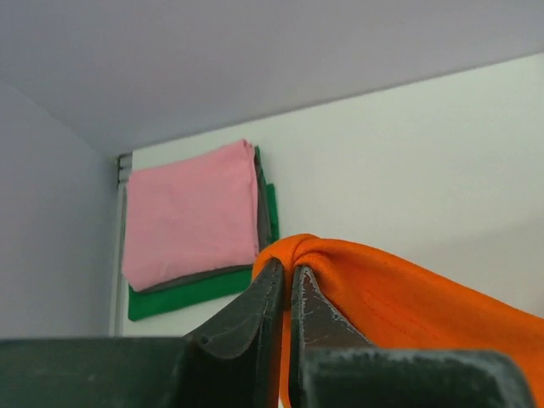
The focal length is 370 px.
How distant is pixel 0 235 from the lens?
0.514 m

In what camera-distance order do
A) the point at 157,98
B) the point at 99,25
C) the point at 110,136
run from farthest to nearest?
the point at 110,136, the point at 157,98, the point at 99,25

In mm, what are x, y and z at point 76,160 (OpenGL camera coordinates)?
(-341, 77, -678)

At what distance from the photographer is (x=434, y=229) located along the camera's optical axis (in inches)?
20.41

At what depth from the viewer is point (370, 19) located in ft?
1.686

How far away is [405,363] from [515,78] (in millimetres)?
708

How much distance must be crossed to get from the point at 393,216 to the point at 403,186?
0.171ft

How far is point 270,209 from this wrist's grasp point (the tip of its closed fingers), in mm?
452

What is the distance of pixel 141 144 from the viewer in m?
0.743

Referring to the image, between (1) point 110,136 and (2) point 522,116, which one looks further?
(1) point 110,136

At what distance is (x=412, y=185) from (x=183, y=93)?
40.6 centimetres

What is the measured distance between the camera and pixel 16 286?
519mm

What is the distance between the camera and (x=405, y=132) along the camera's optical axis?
1.939 feet

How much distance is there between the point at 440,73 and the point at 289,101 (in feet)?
0.894

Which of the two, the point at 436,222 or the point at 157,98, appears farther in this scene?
the point at 157,98

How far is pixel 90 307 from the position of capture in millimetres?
634

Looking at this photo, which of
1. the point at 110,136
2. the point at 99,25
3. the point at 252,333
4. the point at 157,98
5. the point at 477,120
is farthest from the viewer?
the point at 110,136

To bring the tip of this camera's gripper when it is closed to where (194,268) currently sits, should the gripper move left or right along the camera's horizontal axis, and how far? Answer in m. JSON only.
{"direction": "left", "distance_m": 0.116}

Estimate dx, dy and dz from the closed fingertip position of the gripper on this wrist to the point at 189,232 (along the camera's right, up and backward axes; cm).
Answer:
(-12.7, -1.6, -40.5)

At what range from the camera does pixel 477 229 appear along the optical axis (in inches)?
19.71

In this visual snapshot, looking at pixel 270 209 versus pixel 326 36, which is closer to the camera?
pixel 326 36

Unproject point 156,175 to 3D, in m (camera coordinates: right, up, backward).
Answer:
(-0.190, 0.047, -0.633)

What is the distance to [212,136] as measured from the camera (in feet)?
2.305

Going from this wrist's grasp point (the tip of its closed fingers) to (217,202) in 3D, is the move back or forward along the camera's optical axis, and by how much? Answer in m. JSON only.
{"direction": "forward", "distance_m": 0.419}

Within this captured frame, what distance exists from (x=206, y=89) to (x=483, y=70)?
474 millimetres

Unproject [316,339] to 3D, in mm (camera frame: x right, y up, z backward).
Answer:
(9, -28, -73)

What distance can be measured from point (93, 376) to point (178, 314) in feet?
1.929
